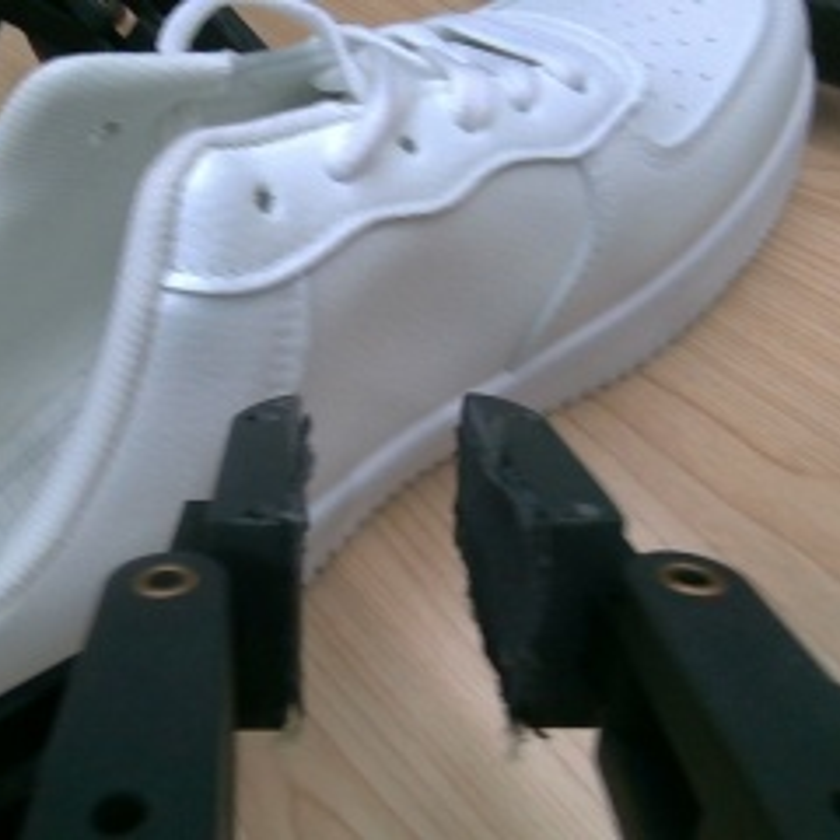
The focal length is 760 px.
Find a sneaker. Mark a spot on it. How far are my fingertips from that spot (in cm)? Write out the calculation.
Where the fingertips would meet: at (380, 463), depth ≈ 11.2 cm
Sneaker: at (369, 218), depth ≈ 11.7 cm
Forward = object depth − fingertip depth = 11.7 − 11.2 = 0.5 cm
Right of the fingertips ≈ -0.1 cm
Down from the fingertips ≈ -3.7 cm
Distance = √(forward² + right² + down²) = √(0.5² + (-0.1)² + (-3.7)²) = 3.7 cm
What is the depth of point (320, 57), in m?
0.14
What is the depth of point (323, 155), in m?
0.11
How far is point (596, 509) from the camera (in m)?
0.07
